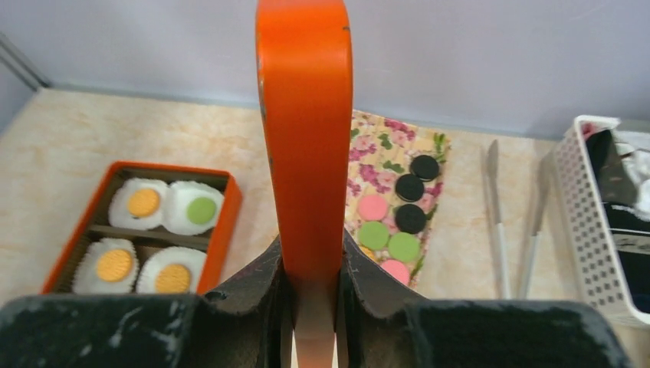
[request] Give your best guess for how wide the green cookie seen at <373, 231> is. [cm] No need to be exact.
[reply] The breadth of the green cookie seen at <373, 231> is about 4 cm.
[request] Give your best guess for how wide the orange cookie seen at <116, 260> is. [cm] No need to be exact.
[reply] The breadth of the orange cookie seen at <116, 260> is about 5 cm.
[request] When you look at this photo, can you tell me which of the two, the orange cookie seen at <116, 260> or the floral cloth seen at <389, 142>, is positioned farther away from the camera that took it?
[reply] Of the pair the orange cookie seen at <116, 260> and the floral cloth seen at <389, 142>, the one farther out is the floral cloth.
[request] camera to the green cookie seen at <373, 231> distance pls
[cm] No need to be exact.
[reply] The camera sees the green cookie seen at <373, 231> at a depth of 49 cm.
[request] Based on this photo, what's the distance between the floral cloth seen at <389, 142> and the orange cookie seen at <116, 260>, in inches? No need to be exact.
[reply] The distance separating the floral cloth seen at <389, 142> and the orange cookie seen at <116, 260> is roughly 18 in.
